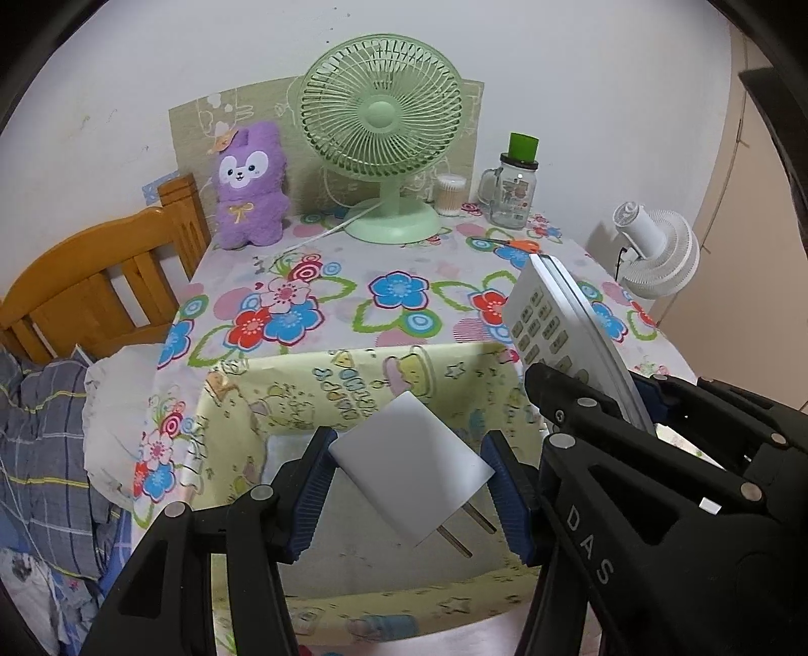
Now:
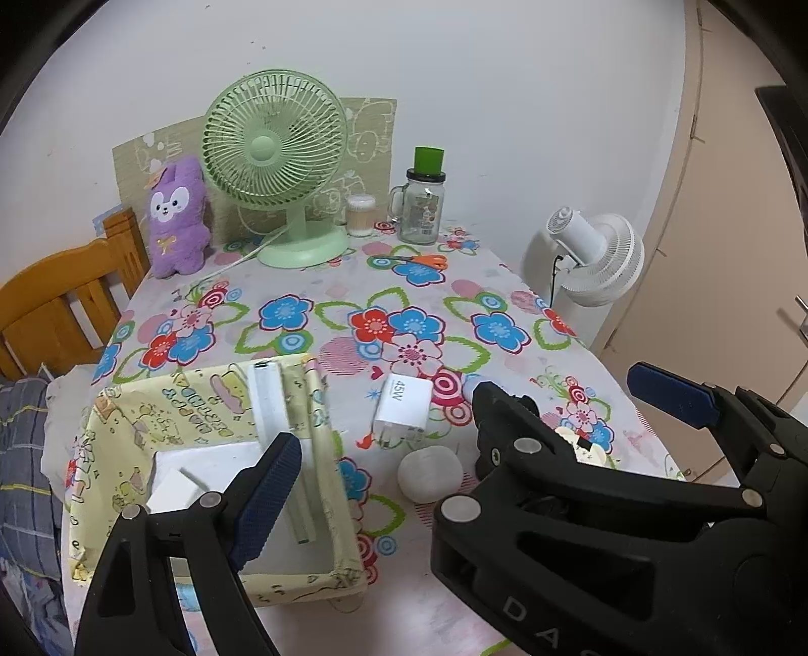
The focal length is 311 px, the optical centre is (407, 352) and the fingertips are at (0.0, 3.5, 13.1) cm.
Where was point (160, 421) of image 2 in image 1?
[294, 404]
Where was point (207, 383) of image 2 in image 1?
[379, 365]
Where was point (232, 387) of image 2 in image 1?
[408, 371]
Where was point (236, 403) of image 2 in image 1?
[405, 389]
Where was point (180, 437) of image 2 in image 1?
[312, 422]
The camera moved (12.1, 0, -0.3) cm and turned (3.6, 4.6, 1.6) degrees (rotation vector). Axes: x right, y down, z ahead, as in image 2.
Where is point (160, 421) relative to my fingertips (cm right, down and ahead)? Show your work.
In image 1: (294, 404)
Lens distortion: too large to triangulate
Depth by eye ~ 19.3 cm
Right of the camera ~ -20.4 cm
Down from the camera ~ 5.7 cm
From the fingertips = (right, down, depth) - fingertips = (-20.4, 5.7, 19.3) - (0.0, 3.5, 13.1) = (-20.4, 2.2, 6.2) cm
Between the fingers? no
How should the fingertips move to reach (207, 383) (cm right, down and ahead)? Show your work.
In image 1: (379, 365)
Lens distortion: too large to triangulate
Depth by eye ~ 19.2 cm
Right of the camera ~ -14.5 cm
Down from the camera ~ 2.3 cm
From the fingertips = (right, down, depth) - fingertips = (-14.5, 2.3, 19.2) - (0.0, 3.5, 13.1) = (-14.5, -1.2, 6.1) cm
Between the fingers? no
